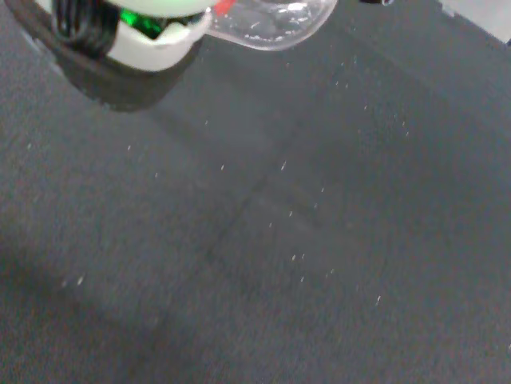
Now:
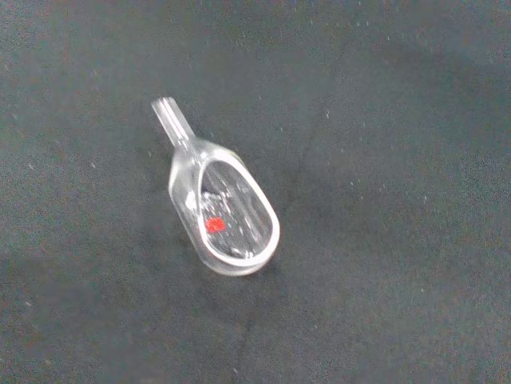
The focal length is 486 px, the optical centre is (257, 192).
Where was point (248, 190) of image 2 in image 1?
moved
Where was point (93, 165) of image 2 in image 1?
out of view
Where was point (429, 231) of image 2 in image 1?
[373, 346]
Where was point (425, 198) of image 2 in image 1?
[375, 299]
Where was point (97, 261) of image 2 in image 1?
out of view
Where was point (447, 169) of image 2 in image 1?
[405, 269]
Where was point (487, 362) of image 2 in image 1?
out of view
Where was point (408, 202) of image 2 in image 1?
[355, 301]
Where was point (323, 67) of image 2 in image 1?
[289, 112]
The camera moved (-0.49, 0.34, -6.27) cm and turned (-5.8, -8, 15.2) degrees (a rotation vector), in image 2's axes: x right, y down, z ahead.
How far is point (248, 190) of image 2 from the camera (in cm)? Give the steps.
Match in image 1: it moved, so can't triangulate
Estimated depth ≈ 22.8 cm
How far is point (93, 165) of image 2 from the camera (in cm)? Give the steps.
Match in image 1: out of view, so can't triangulate
Estimated depth ≈ 23.2 cm
